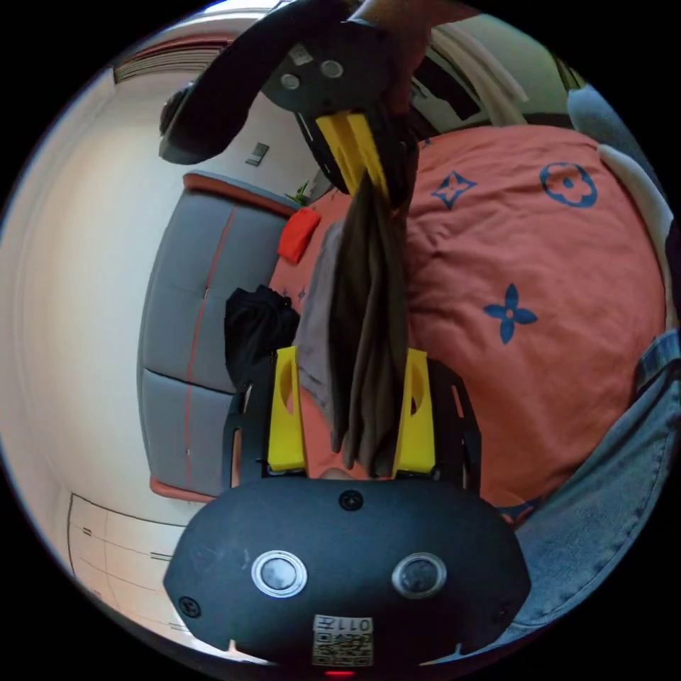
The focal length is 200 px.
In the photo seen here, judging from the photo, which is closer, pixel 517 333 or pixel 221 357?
pixel 517 333

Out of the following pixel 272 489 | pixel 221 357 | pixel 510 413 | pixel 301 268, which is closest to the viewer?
pixel 272 489

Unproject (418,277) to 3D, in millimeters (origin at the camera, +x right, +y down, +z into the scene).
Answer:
(105, -96, 257)

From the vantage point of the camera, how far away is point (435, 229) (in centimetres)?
24.5

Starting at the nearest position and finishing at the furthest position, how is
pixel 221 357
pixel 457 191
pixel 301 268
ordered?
pixel 457 191
pixel 301 268
pixel 221 357

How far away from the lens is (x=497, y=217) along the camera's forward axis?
0.557 feet

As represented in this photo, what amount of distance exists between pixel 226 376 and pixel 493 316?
1.117 metres

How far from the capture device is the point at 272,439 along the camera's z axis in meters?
0.070

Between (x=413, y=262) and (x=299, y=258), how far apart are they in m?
0.518

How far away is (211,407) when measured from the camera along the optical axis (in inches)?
37.79

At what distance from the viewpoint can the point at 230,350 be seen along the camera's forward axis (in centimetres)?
68.5

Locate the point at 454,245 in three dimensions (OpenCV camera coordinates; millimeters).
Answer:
(145, -132, 218)

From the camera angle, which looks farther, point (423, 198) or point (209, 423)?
point (209, 423)

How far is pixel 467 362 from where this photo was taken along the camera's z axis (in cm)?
18.8

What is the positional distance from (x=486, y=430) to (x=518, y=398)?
0.147 ft

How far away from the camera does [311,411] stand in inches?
15.91

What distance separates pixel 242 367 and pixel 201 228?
2.443ft

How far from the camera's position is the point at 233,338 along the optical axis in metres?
0.660

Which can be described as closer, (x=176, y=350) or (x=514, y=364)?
(x=514, y=364)

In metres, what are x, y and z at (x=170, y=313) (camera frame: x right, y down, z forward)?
(-0.850, -0.166, 0.756)

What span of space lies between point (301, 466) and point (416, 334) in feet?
0.727

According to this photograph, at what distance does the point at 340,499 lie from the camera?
0.155 ft

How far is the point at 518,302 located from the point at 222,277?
106.0cm
